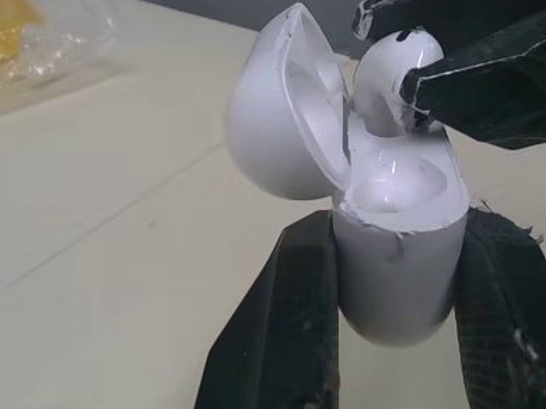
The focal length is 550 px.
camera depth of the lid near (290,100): 0.076 m
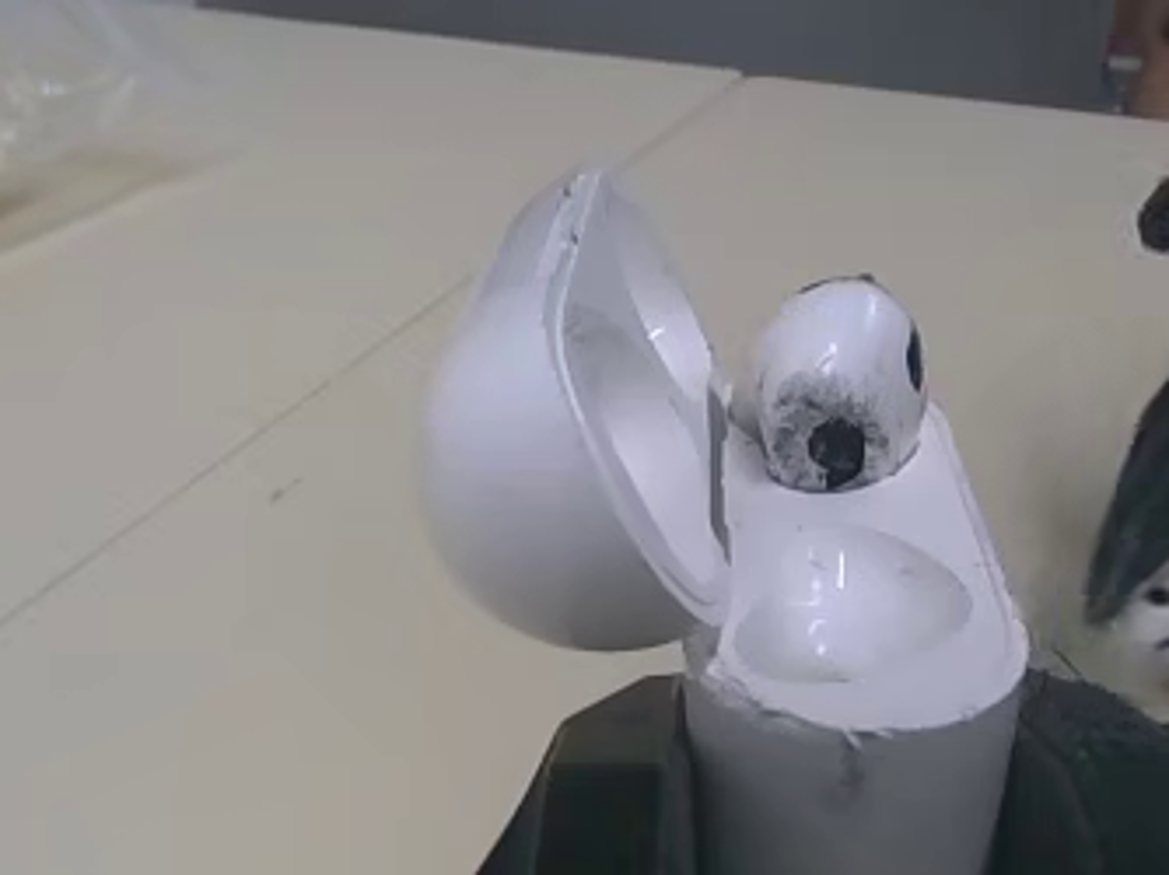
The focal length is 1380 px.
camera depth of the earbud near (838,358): 0.087 m
